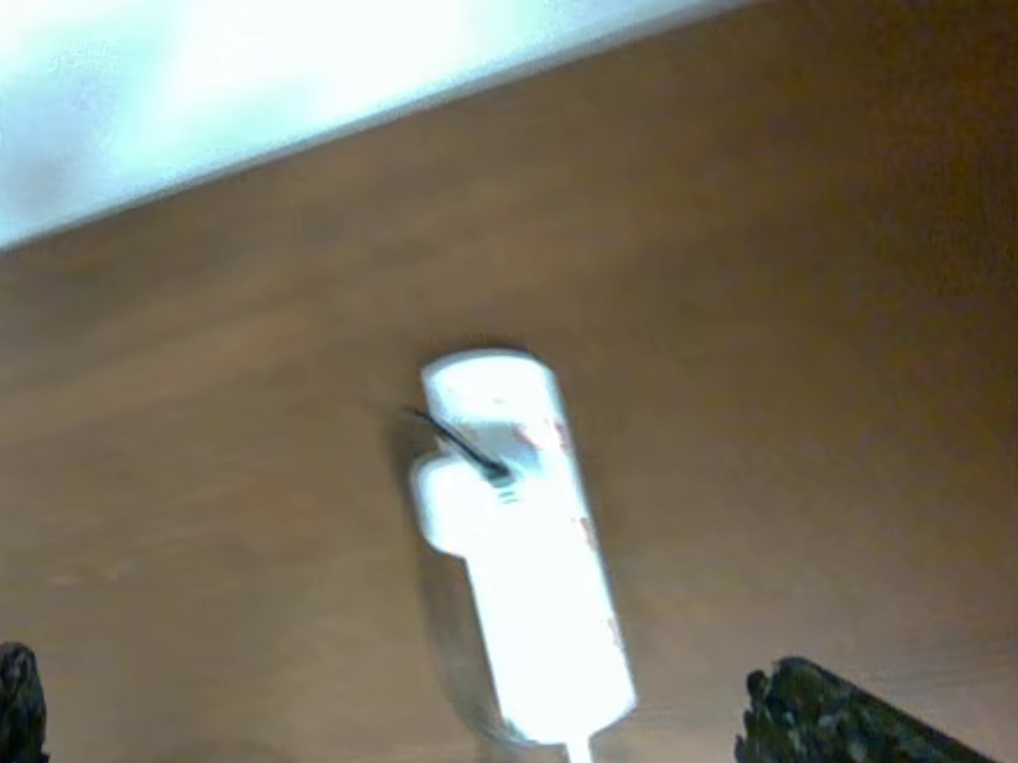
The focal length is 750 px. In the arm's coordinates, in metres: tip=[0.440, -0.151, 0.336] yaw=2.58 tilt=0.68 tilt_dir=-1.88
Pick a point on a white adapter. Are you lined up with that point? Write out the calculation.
White adapter: at (498, 489)
Where the gripper would land if it went straight down: (524, 609)
Offset right in the image ≈ -0.010 m
Offset up in the image ≈ 0.060 m
Image right, in the arm's axes = (cos(yaw), sin(yaw)) = (cos(2.58), sin(2.58)) = (-0.846, 0.533)
Image up, in the arm's axes = (-sin(yaw), cos(yaw)) = (-0.533, -0.846)
Move = offset right · image right + offset up · image up = -0.010 · (-0.846, 0.533) + 0.060 · (-0.533, -0.846) = (-0.024, -0.056) m
Goal = tip + move = (0.440, -0.151) + (-0.024, -0.056) = (0.416, -0.207) m
Distance to move = √((-0.024)² + (-0.056)²) = 0.061 m
Lined up (within 0.02 m)? 0.061 ≥ 0.02, so no
